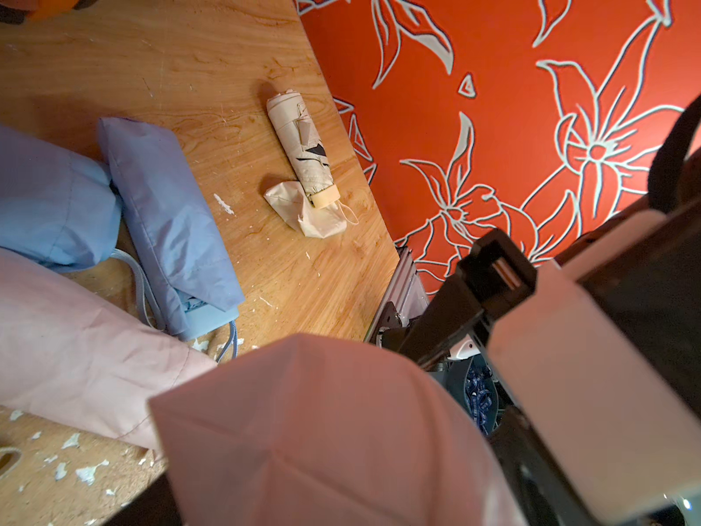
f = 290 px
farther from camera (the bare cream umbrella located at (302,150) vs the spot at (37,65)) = the bare cream umbrella located at (302,150)
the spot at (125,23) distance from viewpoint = 11.7 in
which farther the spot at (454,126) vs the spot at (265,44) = the spot at (454,126)
